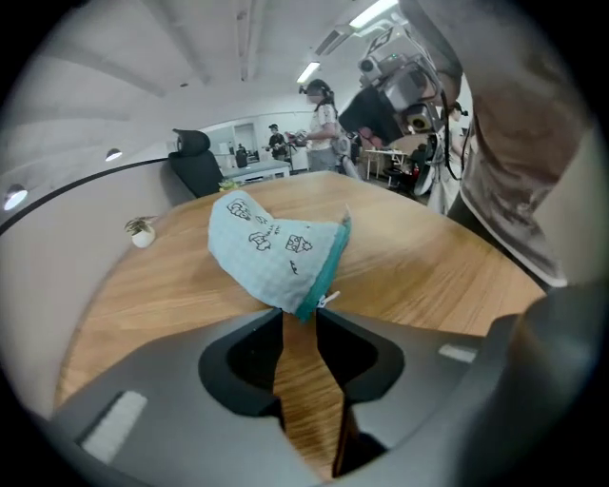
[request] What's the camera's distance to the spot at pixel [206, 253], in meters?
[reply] roughly 0.221m
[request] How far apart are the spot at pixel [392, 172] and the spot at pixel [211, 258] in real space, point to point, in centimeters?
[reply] roughly 264.5cm
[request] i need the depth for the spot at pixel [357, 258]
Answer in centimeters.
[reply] roughly 18.3cm
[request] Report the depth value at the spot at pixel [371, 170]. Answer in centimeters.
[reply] roughly 340.5cm
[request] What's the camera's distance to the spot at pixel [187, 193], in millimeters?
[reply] roughly 728mm
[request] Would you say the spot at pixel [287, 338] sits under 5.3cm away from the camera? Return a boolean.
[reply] false
